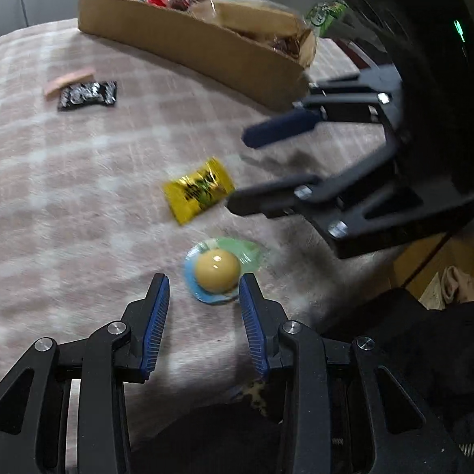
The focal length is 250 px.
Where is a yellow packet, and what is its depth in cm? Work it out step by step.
Position in the image: (199, 190)
Edges: (189, 173), (208, 208)
Size in the image = √((208 − 189)² + (208 − 173)²) = 40 px
Physical size ≈ 2.7 cm
Depth = focal length × physical size / size in the image = 250 × 2.7 / 40 = 16.9 cm
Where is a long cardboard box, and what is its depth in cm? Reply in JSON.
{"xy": [189, 48], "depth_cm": 19.7}
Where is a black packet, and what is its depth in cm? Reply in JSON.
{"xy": [87, 95], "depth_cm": 16.9}
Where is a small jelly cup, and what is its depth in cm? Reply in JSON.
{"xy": [215, 271], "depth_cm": 13.8}
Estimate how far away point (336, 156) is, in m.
0.234
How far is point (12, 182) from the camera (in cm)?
13.5
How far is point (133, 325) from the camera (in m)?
0.080
